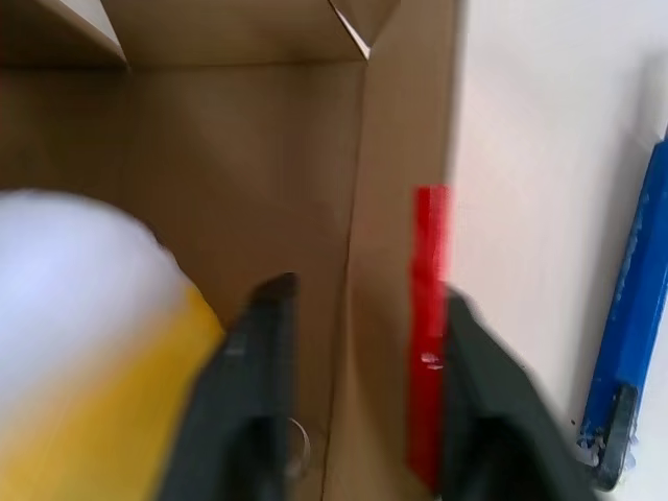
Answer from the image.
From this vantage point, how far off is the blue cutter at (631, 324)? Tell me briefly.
About 134 mm from the camera.
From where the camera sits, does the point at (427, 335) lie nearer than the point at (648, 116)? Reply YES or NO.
YES.
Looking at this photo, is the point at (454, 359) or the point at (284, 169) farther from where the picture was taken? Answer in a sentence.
The more distant is the point at (284, 169).
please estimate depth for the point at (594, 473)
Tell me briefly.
134 mm from the camera.
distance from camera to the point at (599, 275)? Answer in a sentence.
That's 141 mm.
